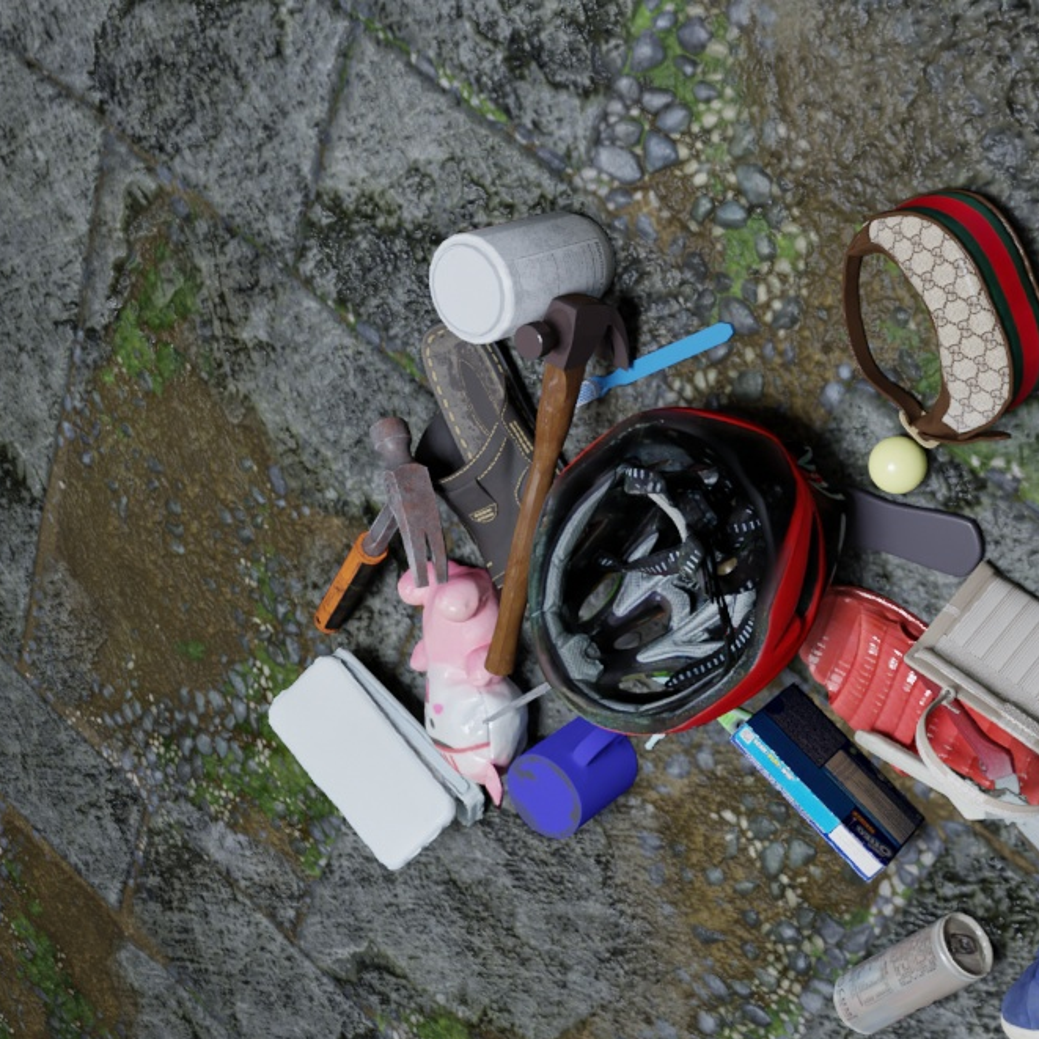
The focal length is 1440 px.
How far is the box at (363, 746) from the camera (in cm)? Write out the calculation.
Opposite edges: (317, 658), (470, 824)
Physical size parallel to the image plane ≈ 21.2 cm
Size in the image = √((470 − 317)² + (824 − 658)²) = 226 px
Distance from the camera = focal length × physical size / size in the image = 1440 × 21.2 / 226 = 135.1 cm
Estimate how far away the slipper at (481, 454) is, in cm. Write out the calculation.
Opposite edges: (506, 345), (494, 581)
Physical size parallel to the image plane ≈ 19.5 cm
Size in the image = √((506 − 494)² + (581 − 345)²) = 236 px
Distance from the camera = focal length × physical size / size in the image = 1440 × 19.5 / 236 = 119.0 cm
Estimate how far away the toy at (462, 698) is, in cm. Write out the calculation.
Opposite edges: (432, 565), (492, 804)
Physical size parallel to the image plane ≈ 21.9 cm
Size in the image = √((492 − 432)² + (804 − 565)²) = 246 px
Distance from the camera = focal length × physical size / size in the image = 1440 × 21.9 / 246 = 128.2 cm
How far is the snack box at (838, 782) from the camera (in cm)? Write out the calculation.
Opposite edges: (759, 709), (897, 852)
Physical size parallel to the image plane ≈ 15.2 cm
Size in the image = √((897 − 759)² + (852 − 709)²) = 199 px
Distance from the camera = focal length × physical size / size in the image = 1440 × 15.2 / 199 = 110.0 cm
